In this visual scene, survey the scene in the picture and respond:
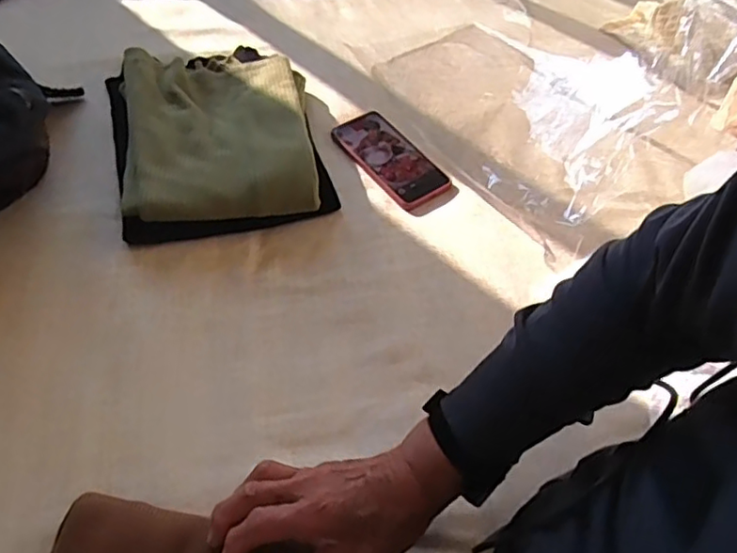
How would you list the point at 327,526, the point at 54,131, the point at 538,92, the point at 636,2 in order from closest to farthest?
the point at 327,526 → the point at 54,131 → the point at 538,92 → the point at 636,2

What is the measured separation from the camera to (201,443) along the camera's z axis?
529 mm

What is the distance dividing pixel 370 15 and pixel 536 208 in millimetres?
477

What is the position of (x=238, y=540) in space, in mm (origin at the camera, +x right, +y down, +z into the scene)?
(-90, 181, 416)

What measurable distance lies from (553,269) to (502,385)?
292 mm

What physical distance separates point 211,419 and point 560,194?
48.4cm

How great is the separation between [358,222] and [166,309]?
0.243 meters

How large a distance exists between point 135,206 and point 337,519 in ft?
1.309

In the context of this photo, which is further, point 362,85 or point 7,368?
point 362,85

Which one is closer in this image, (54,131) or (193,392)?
(193,392)

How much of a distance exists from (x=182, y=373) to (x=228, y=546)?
0.646 ft

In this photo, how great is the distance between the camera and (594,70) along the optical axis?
81.9cm

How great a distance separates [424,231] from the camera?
0.709 metres

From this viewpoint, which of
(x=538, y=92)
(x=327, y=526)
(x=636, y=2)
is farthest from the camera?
(x=636, y=2)

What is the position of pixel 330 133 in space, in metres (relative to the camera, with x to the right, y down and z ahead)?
(-0.050, -0.188, 0.798)

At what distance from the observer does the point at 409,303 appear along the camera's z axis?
64.6 cm

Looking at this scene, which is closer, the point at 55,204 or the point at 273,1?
the point at 55,204

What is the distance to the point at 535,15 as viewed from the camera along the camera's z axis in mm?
1011

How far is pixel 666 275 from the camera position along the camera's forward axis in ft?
1.106

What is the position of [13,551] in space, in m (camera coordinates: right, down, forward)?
(-0.271, 0.210, 0.453)

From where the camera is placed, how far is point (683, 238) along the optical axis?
1.084 ft

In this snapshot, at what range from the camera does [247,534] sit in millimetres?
415

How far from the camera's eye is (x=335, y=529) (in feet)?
1.361
